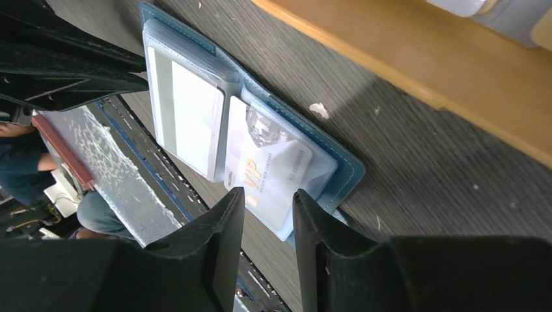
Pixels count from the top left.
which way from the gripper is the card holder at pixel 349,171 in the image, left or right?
Right
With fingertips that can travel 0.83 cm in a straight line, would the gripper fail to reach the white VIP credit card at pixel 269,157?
Yep
